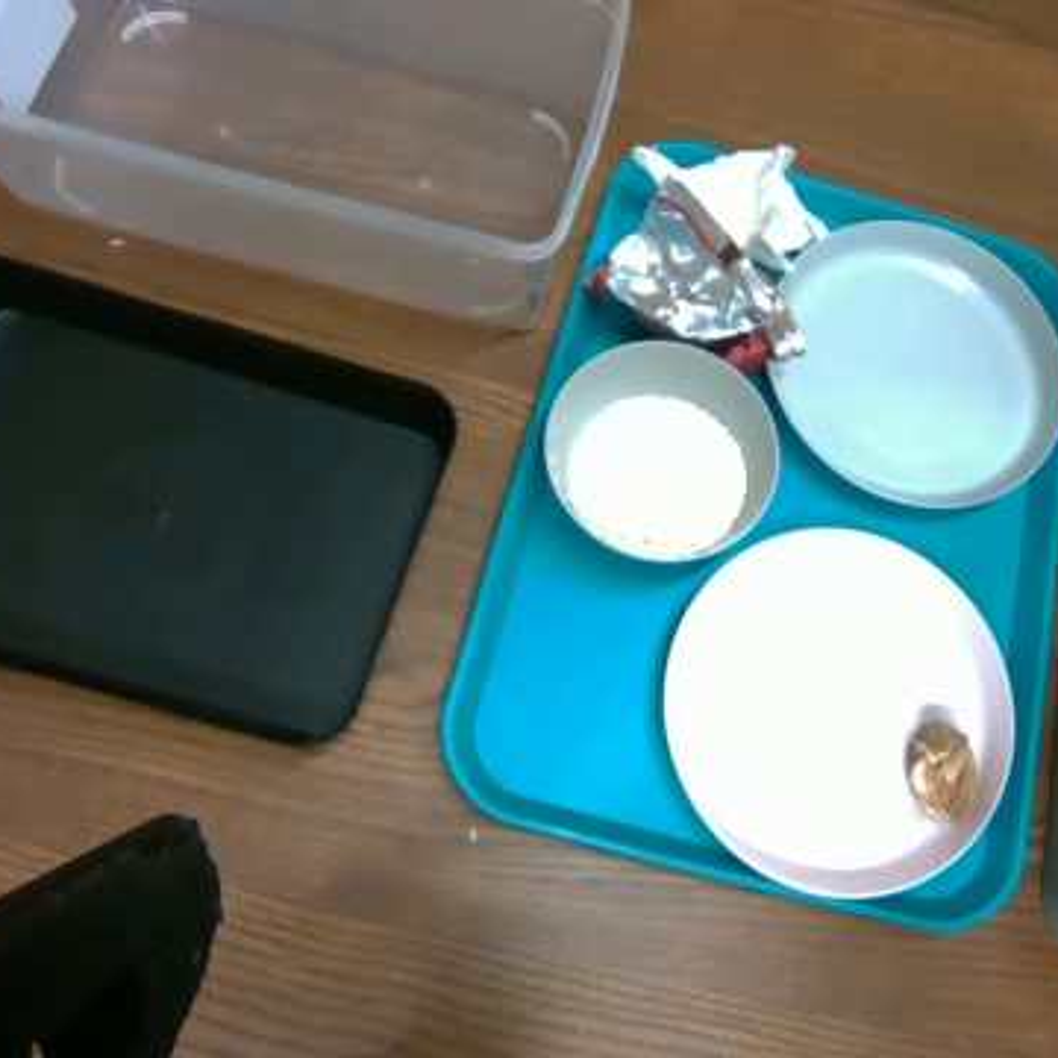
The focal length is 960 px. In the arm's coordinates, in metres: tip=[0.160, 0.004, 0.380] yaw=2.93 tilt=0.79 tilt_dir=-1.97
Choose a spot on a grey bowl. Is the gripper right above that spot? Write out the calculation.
Grey bowl: at (645, 368)
Spot straight below the gripper: (514, 846)
Error right in the image ≈ 0.054 m
Error up in the image ≈ 0.245 m
Image right, in the arm's axes = (cos(yaw), sin(yaw)) = (cos(2.93), sin(2.93)) = (-0.978, 0.210)
Image up, in the arm's axes = (-sin(yaw), cos(yaw)) = (-0.210, -0.978)
Move = error right × image right + error up × image up = 0.054 × (-0.978, 0.210) + 0.245 × (-0.210, -0.978) = (-0.104, -0.228) m
New position = tip + move = (0.160, 0.004) + (-0.104, -0.228) = (0.056, -0.224) m
Length of the move = √((-0.104)² + (-0.228)²) = 0.251 m
Lined up (within 0.02 m)? 0.251 ≥ 0.02, so no
